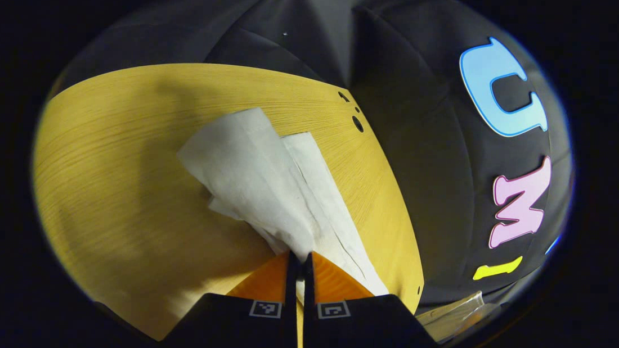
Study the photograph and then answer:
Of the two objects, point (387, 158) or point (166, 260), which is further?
point (387, 158)

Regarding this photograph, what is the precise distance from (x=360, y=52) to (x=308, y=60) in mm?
193

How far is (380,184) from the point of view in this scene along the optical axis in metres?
0.450

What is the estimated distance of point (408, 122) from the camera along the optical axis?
506mm

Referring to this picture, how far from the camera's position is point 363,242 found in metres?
0.284

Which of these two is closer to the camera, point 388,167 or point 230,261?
point 230,261

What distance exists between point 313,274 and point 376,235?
279mm

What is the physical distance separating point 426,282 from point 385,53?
3.839ft

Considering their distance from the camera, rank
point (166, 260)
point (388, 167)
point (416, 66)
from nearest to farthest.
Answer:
point (166, 260), point (416, 66), point (388, 167)

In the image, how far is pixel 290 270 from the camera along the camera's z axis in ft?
0.328

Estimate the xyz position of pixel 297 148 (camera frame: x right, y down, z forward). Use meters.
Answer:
(-0.014, -0.035, 0.216)

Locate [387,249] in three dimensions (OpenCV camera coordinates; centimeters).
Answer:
(18.5, 20.1, 36.0)

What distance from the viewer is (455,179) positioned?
0.468 m

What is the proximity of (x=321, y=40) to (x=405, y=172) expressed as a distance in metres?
0.593

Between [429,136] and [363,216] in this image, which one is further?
[429,136]

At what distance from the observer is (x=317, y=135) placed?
0.282 meters

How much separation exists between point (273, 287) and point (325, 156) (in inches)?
9.03

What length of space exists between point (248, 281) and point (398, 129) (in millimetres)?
621

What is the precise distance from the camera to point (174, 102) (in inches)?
4.43

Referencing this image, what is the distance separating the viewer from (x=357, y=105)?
1.913 ft

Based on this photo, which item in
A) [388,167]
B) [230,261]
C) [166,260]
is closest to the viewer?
[166,260]

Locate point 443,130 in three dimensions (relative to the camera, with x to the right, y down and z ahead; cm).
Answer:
(42.4, -15.6, 43.5)

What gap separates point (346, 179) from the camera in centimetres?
30.8
